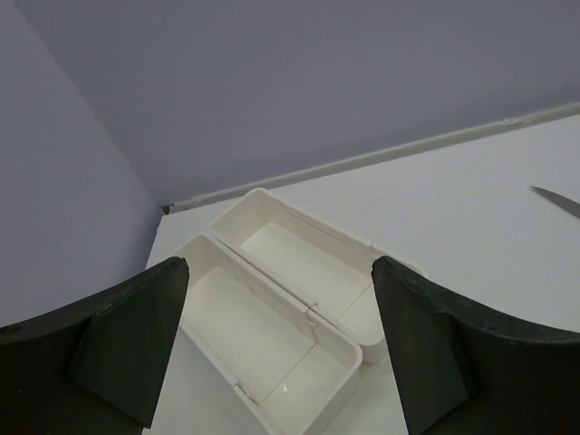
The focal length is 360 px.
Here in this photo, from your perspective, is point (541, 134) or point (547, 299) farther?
point (541, 134)

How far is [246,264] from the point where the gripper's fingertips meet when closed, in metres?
0.256

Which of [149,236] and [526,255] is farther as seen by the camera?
[149,236]

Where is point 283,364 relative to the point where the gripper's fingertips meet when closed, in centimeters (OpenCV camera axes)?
(-0.4, 13.0, 21.5)

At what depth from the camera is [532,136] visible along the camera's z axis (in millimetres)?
506

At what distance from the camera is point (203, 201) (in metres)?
0.640

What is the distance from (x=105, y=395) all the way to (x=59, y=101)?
511 mm

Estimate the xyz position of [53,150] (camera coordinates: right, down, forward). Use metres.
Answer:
(-0.302, -0.090, 0.442)

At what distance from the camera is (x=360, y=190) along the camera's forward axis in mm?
526

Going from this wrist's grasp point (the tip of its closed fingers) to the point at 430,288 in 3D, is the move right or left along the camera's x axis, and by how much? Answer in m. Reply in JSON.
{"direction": "right", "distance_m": 0.045}

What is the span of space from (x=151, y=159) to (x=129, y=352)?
555 mm

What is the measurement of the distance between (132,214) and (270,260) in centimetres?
26.5

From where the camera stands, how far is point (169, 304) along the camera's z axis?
0.131 m

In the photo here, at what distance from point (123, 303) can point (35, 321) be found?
0.020m

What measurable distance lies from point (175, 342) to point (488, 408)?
415mm

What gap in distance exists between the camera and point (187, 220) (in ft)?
1.926

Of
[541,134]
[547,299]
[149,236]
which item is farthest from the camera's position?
[149,236]

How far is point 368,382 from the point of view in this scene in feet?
1.094

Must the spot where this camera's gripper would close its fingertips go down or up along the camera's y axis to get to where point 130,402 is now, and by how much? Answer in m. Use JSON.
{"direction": "down", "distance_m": 0.035}

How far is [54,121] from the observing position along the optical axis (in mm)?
456

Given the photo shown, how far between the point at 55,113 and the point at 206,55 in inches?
8.34

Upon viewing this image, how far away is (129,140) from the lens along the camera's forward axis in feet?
1.873

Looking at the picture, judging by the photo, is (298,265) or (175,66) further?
(175,66)

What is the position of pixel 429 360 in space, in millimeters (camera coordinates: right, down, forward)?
(35, 35, 90)

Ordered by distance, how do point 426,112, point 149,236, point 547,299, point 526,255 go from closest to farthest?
point 547,299 < point 526,255 < point 426,112 < point 149,236

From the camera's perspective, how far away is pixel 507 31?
0.485 metres

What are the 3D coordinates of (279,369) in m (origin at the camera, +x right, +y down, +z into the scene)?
(-0.013, 0.150, 0.362)
